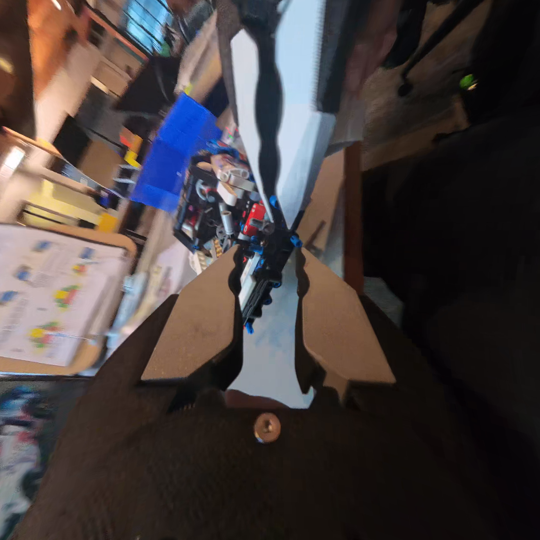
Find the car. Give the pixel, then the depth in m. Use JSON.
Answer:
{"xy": [260, 286], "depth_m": 0.145}

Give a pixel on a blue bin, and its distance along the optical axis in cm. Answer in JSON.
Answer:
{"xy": [181, 151], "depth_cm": 71.0}

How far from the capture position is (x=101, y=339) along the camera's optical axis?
1.633ft

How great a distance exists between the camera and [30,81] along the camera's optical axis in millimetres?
4031

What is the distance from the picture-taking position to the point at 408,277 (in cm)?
21.3

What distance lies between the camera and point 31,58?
145.26 inches

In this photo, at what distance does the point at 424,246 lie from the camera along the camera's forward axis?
21.0cm

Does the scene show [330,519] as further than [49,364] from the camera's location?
No

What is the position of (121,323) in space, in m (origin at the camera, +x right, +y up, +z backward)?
(-0.420, -0.151, -0.640)

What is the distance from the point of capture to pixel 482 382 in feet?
0.506

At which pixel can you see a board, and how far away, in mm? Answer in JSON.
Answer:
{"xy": [52, 292], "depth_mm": 515}

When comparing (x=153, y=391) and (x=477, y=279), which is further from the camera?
(x=477, y=279)

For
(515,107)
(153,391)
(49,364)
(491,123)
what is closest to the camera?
(153,391)

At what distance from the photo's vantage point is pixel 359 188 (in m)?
0.203

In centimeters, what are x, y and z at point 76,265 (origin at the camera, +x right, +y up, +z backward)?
(-46.7, 1.1, -54.7)

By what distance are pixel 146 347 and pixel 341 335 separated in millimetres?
63

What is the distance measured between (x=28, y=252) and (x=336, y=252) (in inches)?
28.38

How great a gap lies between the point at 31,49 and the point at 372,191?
612.2 centimetres

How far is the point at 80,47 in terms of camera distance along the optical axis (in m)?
4.889

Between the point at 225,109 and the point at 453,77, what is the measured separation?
0.919 meters
